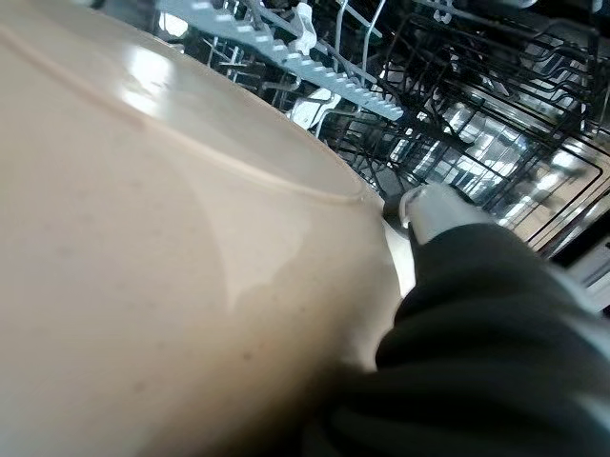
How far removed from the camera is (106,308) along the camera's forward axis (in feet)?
0.15

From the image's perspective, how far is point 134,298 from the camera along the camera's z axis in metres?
0.05

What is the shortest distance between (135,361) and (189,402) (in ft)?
0.04

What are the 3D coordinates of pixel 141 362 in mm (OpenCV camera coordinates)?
(-24, 20, 45)

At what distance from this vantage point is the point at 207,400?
49mm

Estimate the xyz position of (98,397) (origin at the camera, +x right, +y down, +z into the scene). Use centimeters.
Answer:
(-2.9, 2.4, 4.2)

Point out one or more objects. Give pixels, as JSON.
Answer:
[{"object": "plate", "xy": [171, 238]}]

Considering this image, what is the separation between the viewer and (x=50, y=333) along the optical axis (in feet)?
0.13

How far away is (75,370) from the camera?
0.04 metres

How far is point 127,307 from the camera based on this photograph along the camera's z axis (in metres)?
0.05

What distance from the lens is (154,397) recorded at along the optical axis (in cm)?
4.5

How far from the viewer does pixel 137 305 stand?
46 millimetres
